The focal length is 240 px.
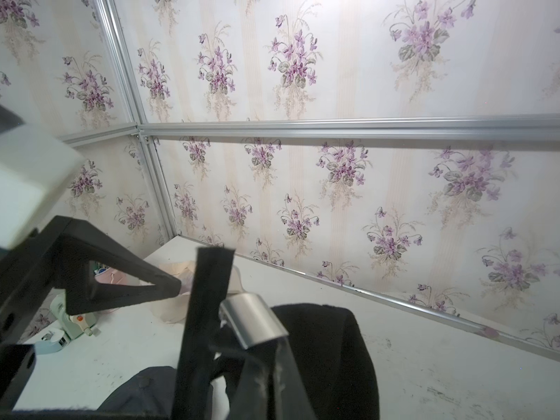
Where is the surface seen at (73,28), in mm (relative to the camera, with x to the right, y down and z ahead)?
(-537, -440, 576)

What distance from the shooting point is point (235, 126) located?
584 mm

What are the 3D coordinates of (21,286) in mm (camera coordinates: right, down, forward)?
(-124, 34, 106)

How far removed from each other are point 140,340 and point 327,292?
46.3cm

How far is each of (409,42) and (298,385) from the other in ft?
1.693

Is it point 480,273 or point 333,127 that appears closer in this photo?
point 333,127

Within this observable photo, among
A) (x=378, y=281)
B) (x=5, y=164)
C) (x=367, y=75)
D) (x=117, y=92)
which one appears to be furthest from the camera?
(x=117, y=92)

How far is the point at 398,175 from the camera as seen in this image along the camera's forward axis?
511 millimetres

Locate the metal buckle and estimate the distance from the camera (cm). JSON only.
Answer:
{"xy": [251, 321], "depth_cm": 8.5}

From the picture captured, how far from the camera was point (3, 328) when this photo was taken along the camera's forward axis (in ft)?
0.328

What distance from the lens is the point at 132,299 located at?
0.170 metres

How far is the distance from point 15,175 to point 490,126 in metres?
0.520

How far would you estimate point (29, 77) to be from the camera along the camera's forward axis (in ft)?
1.711

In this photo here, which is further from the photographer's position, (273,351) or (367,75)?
(367,75)

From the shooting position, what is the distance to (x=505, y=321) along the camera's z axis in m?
0.527

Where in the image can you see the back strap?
(205, 309)

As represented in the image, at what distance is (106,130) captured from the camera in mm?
659

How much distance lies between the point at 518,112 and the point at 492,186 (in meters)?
0.118

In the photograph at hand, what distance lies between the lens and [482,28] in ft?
1.219
